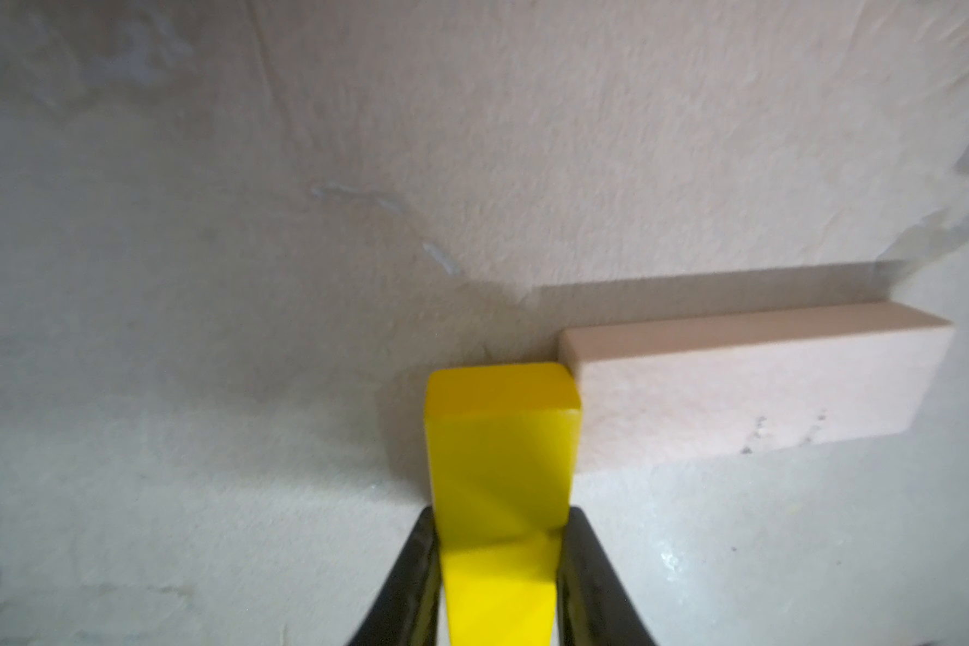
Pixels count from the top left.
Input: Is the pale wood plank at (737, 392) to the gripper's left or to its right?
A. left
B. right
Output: B.
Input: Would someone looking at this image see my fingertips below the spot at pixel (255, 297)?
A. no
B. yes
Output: B.
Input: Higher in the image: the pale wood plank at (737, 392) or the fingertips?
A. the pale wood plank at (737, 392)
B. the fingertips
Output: A.
